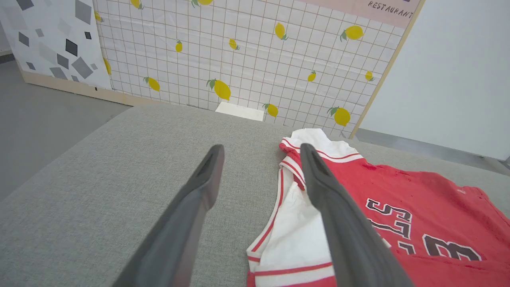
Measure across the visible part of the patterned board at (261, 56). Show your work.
True span ≈ 124.7 cm
Endpoints: (98, 24), (379, 80)
Span in the image = √((379 − 98)² + (80 − 24)²) = 287 px
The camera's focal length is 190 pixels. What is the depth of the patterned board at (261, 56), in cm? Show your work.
Distance = focal length × true span ÷ span in the image = 190 × 124.7 ÷ 287 = 82.6 cm
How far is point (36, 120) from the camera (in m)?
0.858
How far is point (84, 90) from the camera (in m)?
1.027
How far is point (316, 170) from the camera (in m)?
0.089
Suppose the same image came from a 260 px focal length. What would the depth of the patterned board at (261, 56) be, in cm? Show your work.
Distance = focal length × true span ÷ span in the image = 260 × 124.7 ÷ 287 = 113.0 cm
